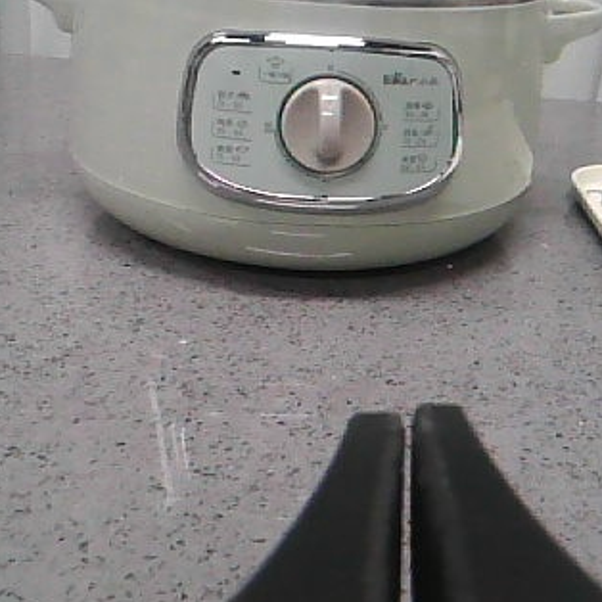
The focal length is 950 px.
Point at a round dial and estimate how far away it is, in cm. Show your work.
Position in the image: (326, 112)
Opposite edges: (280, 125), (376, 125)
Size in pixels = 376 - 280 = 96 px
True size ≈ 3.9 cm
Depth = focal length · true size / size in pixels = 950 · 3.9 / 96 = 38.6 cm
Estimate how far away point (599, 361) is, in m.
0.397
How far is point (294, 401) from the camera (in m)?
0.348
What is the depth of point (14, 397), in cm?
33.5
